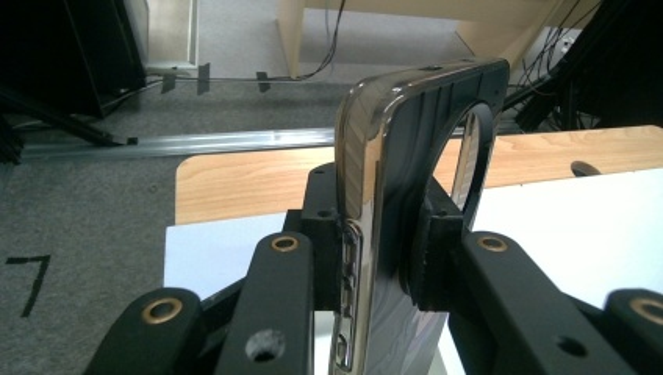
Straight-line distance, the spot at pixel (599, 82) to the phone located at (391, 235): 171.3 cm.
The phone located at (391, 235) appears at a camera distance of 7.9 cm.
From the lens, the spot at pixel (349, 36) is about 191.0 cm away.
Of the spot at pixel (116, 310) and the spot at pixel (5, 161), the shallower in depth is the spot at pixel (116, 310).
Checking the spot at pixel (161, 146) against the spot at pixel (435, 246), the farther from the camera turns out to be the spot at pixel (161, 146).
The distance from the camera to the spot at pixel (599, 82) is 135.0 cm.
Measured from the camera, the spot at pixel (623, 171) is 50.8 cm away.
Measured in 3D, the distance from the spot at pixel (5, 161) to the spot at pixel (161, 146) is 48.0 cm.
